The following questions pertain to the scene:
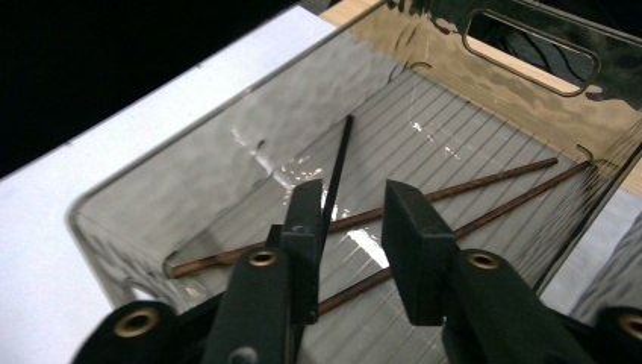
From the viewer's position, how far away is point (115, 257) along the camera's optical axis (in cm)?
14.9

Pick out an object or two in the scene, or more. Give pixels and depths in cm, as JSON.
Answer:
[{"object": "black chopstick", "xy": [339, 160], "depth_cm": 23.3}]

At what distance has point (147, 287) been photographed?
15.3 centimetres

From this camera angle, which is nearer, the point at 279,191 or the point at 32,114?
the point at 279,191

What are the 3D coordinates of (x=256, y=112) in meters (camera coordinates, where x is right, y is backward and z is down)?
(-0.036, -0.187, -0.039)

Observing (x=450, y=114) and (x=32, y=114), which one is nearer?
(x=450, y=114)

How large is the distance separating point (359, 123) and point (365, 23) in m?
0.070

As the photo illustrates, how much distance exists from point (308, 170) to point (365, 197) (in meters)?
0.045

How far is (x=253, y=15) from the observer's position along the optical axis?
0.377 meters

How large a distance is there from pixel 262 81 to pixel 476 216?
14.9 centimetres

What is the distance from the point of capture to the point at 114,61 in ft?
1.042

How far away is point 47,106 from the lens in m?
0.293

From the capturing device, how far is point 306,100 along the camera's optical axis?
211 millimetres

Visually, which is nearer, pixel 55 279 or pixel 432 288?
pixel 432 288

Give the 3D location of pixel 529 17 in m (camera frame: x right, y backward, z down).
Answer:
(0.126, -0.198, -0.100)

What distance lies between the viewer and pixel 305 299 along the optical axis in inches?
2.94

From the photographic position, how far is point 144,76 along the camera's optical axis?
33.9 centimetres

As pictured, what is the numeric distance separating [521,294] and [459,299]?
1.1 cm
